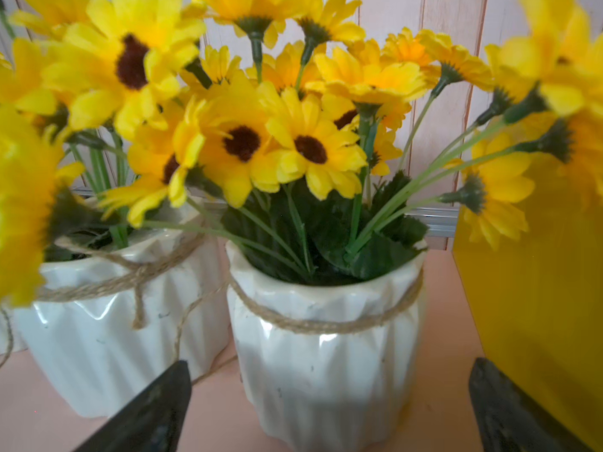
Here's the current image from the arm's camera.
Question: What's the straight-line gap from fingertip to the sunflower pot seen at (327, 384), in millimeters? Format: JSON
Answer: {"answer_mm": 11}

